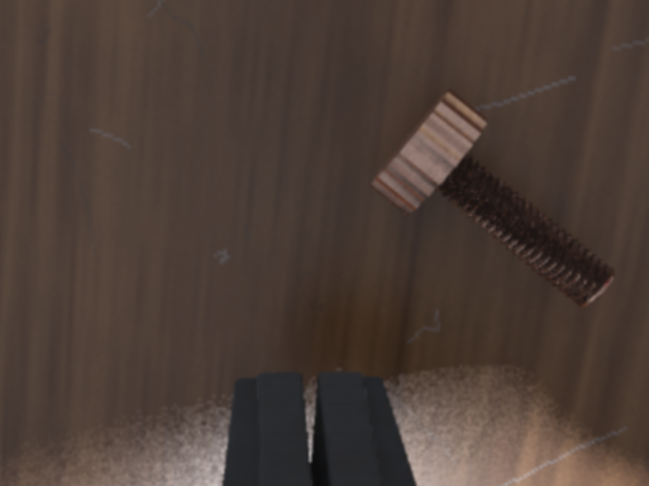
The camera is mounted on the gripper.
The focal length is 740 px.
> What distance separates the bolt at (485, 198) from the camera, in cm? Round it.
Along the camera's viewing axis, the bolt at (485, 198) is 11 cm out.
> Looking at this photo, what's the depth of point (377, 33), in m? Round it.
Along the camera's viewing axis, point (377, 33) is 0.12 m out.
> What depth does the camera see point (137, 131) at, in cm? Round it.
Measured from the camera, point (137, 131) is 13 cm away.
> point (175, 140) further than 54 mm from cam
yes
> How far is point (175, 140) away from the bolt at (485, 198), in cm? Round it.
As the crow flies, point (175, 140) to the bolt at (485, 198) is 6 cm.
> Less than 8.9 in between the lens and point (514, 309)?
yes
